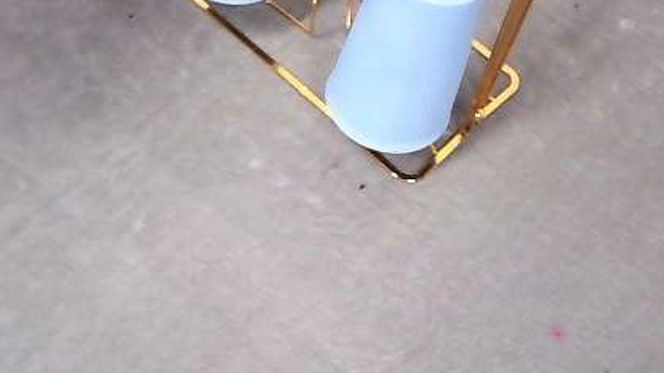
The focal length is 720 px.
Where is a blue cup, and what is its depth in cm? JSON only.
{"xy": [394, 82], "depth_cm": 40.2}
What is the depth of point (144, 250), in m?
0.461
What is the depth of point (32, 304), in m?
0.441
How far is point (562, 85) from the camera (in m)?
0.527
